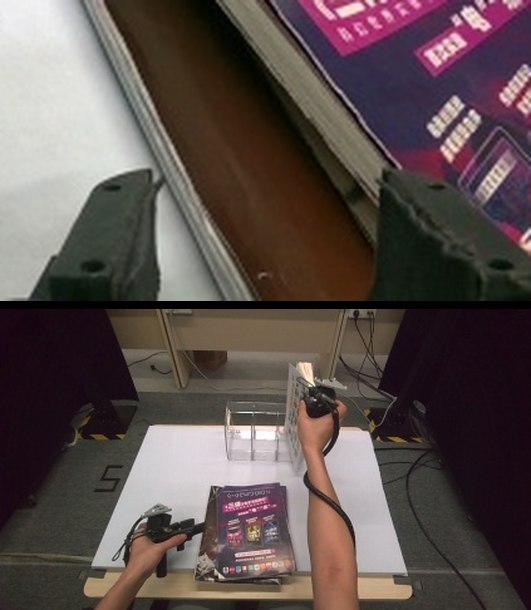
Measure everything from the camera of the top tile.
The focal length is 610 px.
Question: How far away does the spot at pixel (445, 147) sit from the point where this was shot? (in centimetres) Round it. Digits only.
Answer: 17

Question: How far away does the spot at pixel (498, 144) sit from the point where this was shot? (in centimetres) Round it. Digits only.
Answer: 19

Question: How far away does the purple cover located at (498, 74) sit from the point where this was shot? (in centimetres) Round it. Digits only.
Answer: 21

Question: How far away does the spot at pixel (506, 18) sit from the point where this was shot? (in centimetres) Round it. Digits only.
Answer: 24

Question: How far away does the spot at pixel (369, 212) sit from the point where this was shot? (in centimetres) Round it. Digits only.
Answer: 16

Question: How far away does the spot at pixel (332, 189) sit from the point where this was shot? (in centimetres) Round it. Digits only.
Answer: 17

